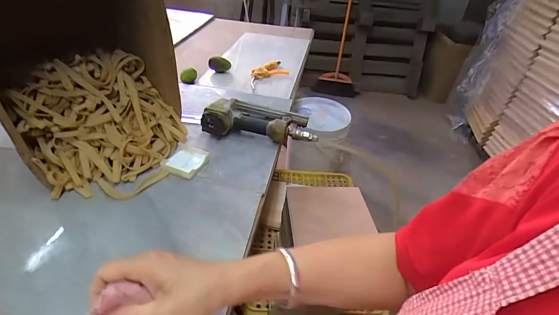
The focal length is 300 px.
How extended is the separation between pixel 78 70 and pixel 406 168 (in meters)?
1.59

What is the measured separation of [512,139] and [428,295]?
69.22 inches

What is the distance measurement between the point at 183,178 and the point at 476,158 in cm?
174.2

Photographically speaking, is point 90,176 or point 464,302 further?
point 90,176

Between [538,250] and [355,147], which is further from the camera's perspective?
[355,147]

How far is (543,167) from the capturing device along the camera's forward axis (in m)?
0.21

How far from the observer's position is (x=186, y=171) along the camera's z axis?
1.940ft

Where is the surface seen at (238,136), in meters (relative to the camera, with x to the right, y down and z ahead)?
(-0.097, -0.048, 0.707)

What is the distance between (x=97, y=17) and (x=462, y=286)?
68.7 cm

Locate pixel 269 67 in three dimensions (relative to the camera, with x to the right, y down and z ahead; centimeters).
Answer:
(-3.5, -30.1, 101.5)

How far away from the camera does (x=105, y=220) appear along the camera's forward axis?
502 mm

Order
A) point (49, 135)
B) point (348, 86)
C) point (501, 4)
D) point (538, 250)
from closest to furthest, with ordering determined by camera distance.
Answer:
point (538, 250), point (49, 135), point (501, 4), point (348, 86)

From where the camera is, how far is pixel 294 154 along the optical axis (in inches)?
55.65

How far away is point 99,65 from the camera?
0.59 meters

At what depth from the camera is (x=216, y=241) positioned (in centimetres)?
49.8

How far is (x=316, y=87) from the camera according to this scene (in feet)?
8.13

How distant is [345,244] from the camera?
0.36 meters

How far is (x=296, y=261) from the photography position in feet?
1.07

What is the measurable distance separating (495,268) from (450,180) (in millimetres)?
1572

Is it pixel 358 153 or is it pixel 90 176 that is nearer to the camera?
pixel 90 176

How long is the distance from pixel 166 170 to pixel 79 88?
0.720ft

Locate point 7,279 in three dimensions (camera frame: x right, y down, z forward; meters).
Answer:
(-0.377, 0.168, 0.419)

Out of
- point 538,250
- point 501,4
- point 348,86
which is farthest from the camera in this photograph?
point 348,86
